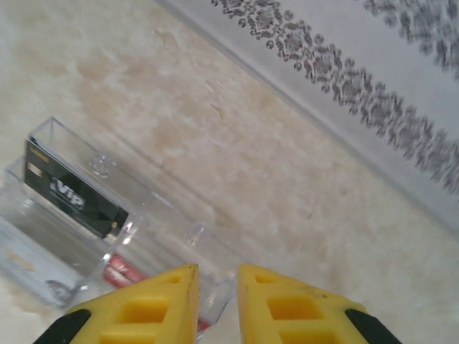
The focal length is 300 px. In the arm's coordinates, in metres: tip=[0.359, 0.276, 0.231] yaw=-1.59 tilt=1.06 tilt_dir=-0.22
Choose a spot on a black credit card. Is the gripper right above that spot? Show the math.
Black credit card: at (50, 177)
Where the gripper would land: (136, 329)
Gap right in the image: about -0.089 m
Gap up in the image: about 0.096 m
Image right, in the arm's axes = (cos(yaw), sin(yaw)) = (cos(-1.59), sin(-1.59)) = (-0.019, -1.000)
Image up, in the arm's axes = (-sin(yaw), cos(yaw)) = (1.000, -0.019)
Move = gap right * image right + gap up * image up = -0.089 * (-0.019, -1.000) + 0.096 * (1.000, -0.019) = (0.098, 0.087) m
Goal = tip + move = (0.359, 0.276) + (0.098, 0.087) = (0.457, 0.363) m
Length of the move = sqrt(0.098^2 + 0.087^2) = 0.131 m
Lined up (within 0.02 m)? 0.131 >= 0.02, so no
